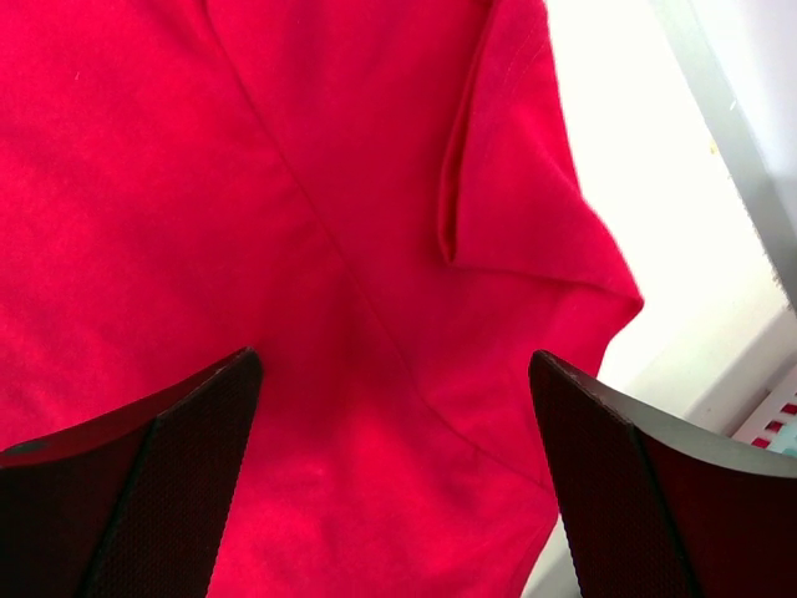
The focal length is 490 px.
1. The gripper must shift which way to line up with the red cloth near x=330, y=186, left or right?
left
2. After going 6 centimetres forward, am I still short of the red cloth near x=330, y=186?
no
